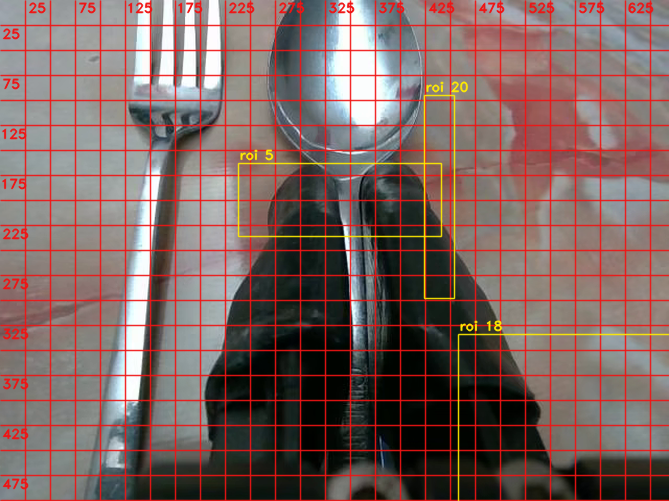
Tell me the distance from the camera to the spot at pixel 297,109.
approximately 10.6 cm
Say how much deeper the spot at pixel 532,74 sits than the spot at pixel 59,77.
approximately 4.7 cm
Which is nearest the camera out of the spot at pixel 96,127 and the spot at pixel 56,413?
the spot at pixel 56,413
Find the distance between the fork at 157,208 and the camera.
approximately 9.5 cm
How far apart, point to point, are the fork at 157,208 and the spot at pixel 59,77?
approximately 5.9 cm
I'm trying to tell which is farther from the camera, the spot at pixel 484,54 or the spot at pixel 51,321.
the spot at pixel 484,54
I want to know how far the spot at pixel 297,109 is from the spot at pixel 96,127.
approximately 5.4 cm
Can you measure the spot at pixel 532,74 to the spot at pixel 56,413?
approximately 18.5 cm
